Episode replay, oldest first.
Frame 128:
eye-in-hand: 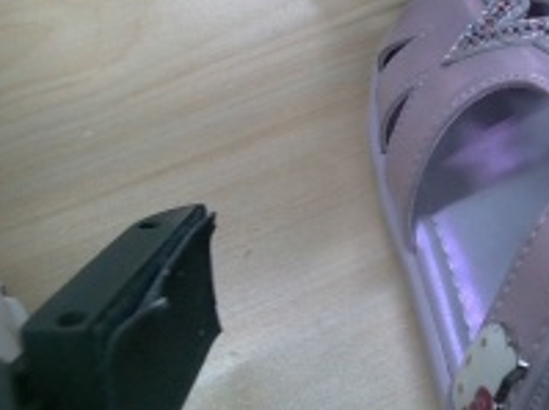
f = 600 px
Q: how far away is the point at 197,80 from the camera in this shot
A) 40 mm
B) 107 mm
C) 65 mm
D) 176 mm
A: D
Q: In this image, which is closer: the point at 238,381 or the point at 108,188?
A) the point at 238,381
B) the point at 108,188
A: A
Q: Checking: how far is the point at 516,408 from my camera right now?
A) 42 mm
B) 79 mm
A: B
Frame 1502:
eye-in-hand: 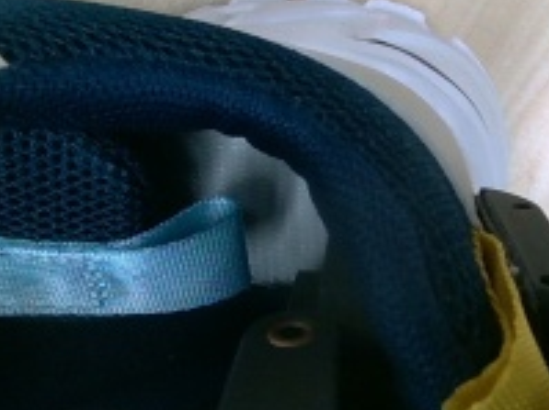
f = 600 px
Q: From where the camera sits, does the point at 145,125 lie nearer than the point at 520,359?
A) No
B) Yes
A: A
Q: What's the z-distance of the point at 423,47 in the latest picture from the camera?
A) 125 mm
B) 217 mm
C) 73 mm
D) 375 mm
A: A
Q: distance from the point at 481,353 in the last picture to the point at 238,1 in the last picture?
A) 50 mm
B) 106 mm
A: B
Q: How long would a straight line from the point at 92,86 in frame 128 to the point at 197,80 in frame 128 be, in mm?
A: 28 mm
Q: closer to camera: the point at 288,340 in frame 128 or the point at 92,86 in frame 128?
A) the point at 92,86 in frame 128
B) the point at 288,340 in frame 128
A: B
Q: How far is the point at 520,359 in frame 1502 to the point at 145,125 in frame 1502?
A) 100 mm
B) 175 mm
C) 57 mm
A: C
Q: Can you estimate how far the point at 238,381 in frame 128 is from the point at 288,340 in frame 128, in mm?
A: 14 mm
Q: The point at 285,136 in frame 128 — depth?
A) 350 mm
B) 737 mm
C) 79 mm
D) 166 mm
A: D
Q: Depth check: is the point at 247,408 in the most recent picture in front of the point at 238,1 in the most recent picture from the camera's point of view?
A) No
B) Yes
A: B
